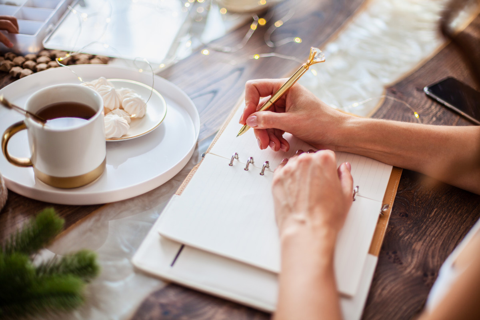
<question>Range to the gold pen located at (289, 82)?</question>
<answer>37.5 cm.</answer>
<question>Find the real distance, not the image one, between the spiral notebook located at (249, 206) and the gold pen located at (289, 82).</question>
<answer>Looks like 11.3 cm.</answer>
